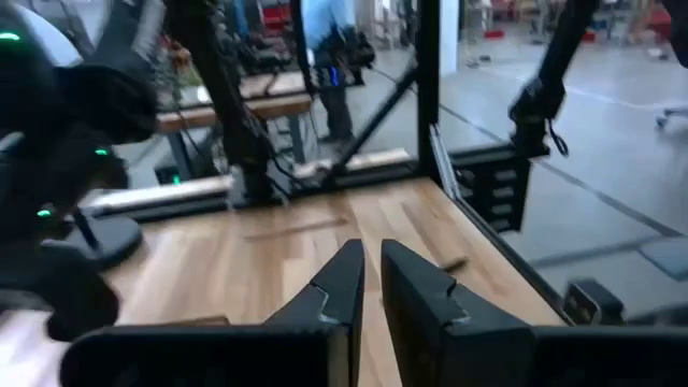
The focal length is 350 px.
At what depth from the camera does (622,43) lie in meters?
4.994

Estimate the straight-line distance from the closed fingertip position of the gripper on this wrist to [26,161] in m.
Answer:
0.185

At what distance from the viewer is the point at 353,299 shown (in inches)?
2.64

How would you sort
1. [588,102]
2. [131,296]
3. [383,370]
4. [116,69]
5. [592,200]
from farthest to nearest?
1. [588,102]
2. [592,200]
3. [131,296]
4. [383,370]
5. [116,69]

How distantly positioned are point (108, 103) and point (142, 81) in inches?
1.15

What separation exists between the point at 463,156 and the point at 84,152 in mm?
712

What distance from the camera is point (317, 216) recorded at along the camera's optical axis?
0.655 m

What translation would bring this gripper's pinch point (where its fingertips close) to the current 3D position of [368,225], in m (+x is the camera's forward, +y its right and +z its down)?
(0.500, 0.028, 0.031)

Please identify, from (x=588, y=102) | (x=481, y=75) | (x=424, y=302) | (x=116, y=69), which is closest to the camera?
(x=424, y=302)

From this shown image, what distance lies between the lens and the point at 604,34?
4967 millimetres

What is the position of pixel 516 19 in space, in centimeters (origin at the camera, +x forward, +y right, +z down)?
(497.9, 245.7, -254.7)

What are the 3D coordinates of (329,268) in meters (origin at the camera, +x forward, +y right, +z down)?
(0.082, -0.004, 0.017)

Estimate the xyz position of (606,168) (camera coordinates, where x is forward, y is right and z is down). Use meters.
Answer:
(2.498, 1.888, -0.203)

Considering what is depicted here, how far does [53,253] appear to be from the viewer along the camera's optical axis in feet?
0.619

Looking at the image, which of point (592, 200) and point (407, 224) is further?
point (592, 200)

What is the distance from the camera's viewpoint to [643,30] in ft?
15.646

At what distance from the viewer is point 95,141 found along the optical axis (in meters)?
0.208

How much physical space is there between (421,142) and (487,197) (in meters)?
0.210

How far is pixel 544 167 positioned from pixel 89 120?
9.647 feet

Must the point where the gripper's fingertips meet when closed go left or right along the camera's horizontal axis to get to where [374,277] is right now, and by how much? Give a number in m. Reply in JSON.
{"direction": "right", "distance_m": 0.030}

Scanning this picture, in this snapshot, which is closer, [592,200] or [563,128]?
[592,200]

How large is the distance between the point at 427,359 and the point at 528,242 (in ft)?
6.723

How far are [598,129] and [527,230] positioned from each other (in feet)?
6.297

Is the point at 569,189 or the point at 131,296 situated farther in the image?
the point at 569,189

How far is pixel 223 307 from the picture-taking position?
468mm

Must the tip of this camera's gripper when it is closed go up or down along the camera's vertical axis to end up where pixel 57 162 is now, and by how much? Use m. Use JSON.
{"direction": "up", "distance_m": 0.037}

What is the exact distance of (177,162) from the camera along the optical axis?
1.729 meters
